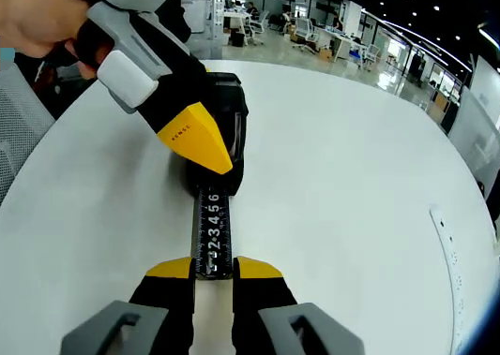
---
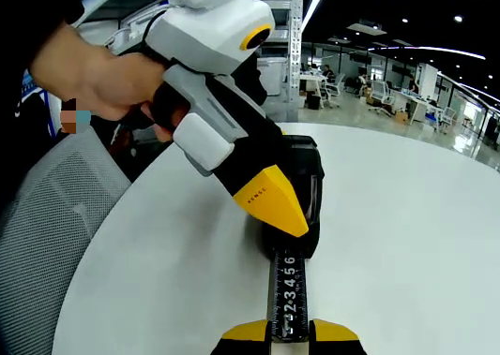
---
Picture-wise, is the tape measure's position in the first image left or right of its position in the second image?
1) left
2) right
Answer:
1)
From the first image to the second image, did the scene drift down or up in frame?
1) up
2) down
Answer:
2)
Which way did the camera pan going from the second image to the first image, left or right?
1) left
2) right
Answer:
2)
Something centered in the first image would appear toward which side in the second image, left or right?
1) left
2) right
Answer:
2)
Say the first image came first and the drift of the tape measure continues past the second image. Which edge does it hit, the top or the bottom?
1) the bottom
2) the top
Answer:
1)
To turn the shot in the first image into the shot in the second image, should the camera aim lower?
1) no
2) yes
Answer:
1)
